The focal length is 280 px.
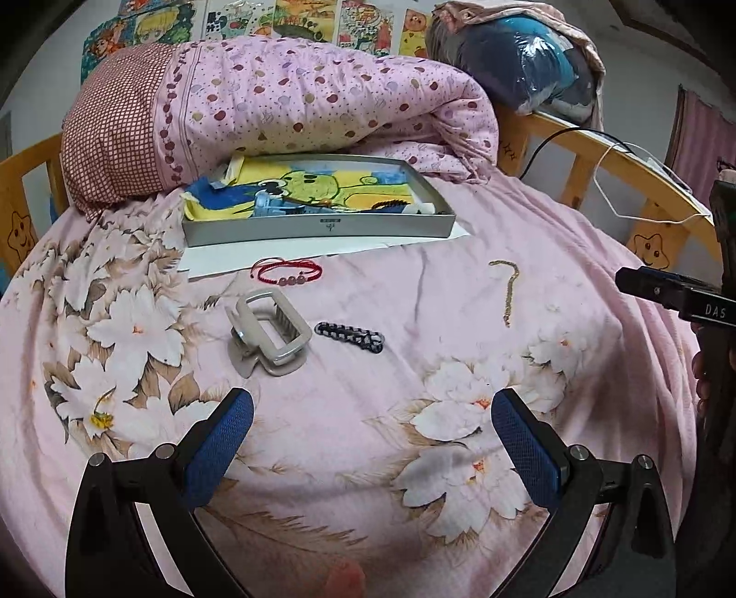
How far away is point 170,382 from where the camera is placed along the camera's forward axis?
0.529 ft

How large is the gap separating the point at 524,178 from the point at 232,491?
29.50 inches

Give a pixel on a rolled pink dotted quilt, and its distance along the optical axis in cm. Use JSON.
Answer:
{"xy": [295, 101], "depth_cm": 35.6}

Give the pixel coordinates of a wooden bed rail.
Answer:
(644,203)

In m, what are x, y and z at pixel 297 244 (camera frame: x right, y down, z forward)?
(-0.081, -0.074, 0.307)

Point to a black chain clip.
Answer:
(350, 336)

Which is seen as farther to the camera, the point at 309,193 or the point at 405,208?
the point at 309,193

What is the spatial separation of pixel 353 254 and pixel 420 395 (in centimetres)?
17.4

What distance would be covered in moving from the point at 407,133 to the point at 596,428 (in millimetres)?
605

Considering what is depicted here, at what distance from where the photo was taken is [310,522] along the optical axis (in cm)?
11.6

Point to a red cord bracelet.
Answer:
(286, 272)

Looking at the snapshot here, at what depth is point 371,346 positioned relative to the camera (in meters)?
0.215

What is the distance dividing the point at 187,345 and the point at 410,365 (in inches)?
6.87

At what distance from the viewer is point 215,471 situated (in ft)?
0.230

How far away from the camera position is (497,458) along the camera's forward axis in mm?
152

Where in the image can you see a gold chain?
[509, 290]

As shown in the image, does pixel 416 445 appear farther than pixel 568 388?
No

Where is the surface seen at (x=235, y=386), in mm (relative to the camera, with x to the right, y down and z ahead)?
(-90, 51, 171)

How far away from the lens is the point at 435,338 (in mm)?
229

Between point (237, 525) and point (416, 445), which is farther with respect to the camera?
point (416, 445)

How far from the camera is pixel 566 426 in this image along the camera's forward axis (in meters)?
0.167

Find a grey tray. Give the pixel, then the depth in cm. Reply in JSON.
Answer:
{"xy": [322, 227], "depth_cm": 31.3}

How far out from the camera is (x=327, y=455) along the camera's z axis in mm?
149
